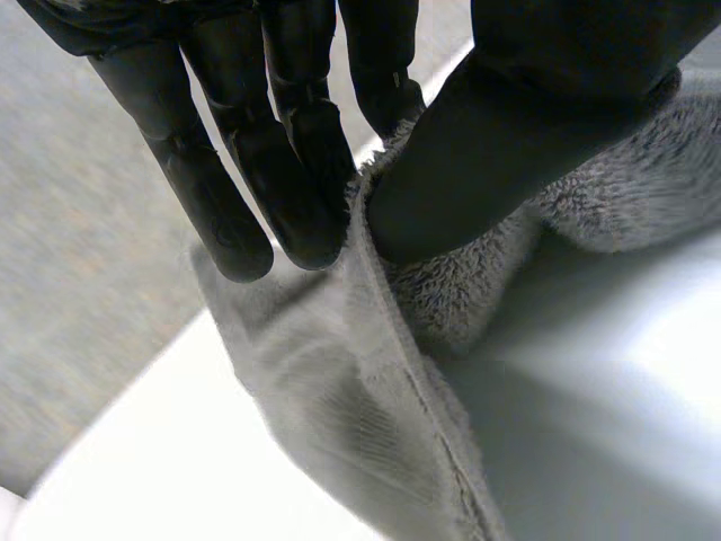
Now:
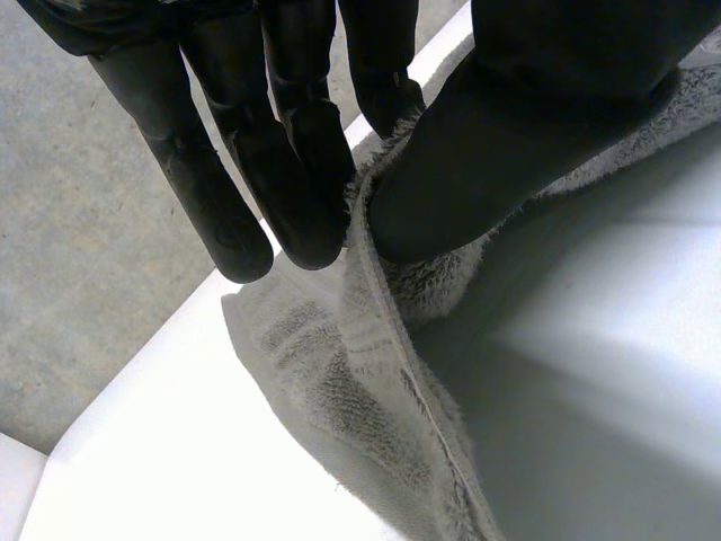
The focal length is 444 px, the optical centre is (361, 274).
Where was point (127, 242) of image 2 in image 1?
[125, 267]
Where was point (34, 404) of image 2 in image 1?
[14, 440]
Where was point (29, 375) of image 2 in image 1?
[11, 409]
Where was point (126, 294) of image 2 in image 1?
[121, 322]
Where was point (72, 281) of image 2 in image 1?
[64, 307]
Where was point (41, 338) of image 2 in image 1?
[26, 368]
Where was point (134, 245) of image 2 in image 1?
[132, 269]
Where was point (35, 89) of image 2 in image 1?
[35, 105]
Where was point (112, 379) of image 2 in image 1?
[101, 413]
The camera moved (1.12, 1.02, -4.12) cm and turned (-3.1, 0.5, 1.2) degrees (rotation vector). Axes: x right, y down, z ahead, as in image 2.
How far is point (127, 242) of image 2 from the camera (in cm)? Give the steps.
Match in image 1: (125, 267)
Lens distortion: small
Without the rotation = (125, 267) rotated by (3.1, -0.5, -1.2) degrees = (119, 248)
Parallax in x = 119 - 127 = -8 px, too small to triangulate
Estimated depth ≈ 60.8 cm
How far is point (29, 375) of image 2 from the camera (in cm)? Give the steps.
Match in image 1: (11, 409)
Lens distortion: small
Without the rotation = (11, 409) rotated by (3.1, -0.5, -1.2) degrees = (13, 391)
Parallax in x = 13 - 29 = -16 px
Pixels from centre = 13 - 361 = -348 px
Depth = (focal length * move right - pixels from centre * move ahead) / parallax = (444 * 1.12 - (-348) * (-4.12)) / (-16) = (497.28 - 1433.76) / (-16) = -936.48 / (-16) = 58.5 cm
